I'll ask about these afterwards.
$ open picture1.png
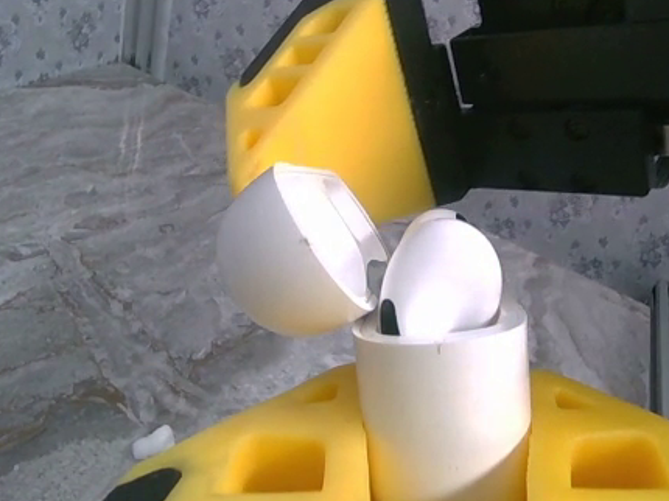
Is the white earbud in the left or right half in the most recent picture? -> right
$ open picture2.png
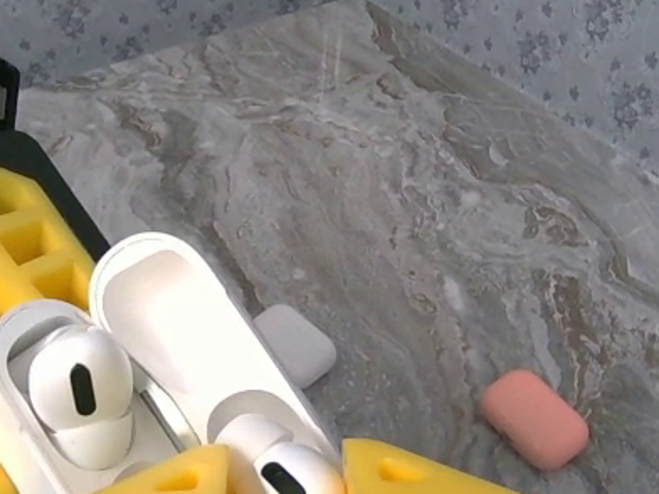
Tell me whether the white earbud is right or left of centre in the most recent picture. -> left
